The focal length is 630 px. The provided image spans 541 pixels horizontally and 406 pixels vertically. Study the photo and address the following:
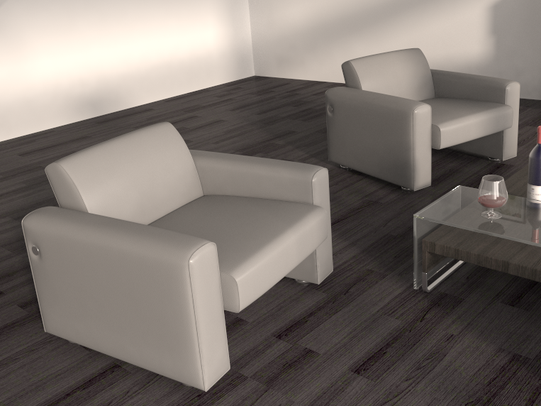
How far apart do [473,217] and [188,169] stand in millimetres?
1237

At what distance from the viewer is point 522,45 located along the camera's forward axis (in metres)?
5.56

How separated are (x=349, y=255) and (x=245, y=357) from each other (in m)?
0.90

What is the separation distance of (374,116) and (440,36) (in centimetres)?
274

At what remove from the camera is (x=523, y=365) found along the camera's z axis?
85.5 inches

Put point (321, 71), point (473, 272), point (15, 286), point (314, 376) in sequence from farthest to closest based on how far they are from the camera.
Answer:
1. point (321, 71)
2. point (15, 286)
3. point (473, 272)
4. point (314, 376)

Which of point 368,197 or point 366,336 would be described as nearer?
point 366,336

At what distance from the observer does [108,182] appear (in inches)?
97.1

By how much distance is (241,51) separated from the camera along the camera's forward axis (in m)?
7.68

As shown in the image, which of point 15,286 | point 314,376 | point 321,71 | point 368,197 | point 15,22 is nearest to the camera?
point 314,376

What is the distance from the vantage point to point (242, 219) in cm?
248

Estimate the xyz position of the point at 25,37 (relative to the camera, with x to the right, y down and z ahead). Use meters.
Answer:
(-2.23, -1.50, 5.65)

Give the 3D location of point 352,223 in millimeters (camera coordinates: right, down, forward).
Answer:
(438, 111, 3384)

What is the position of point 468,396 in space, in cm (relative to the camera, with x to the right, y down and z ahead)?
(63, 62, 205)

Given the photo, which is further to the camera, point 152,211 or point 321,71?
point 321,71

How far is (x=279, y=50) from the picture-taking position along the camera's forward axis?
7.52 m

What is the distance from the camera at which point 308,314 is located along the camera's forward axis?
2.58m

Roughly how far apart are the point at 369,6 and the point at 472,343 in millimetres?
4898

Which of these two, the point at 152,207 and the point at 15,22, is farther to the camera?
the point at 15,22

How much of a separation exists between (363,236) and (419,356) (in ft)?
3.38

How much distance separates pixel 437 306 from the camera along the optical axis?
2558 millimetres

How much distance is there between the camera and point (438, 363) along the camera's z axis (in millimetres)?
2223

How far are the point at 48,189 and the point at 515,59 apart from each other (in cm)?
416
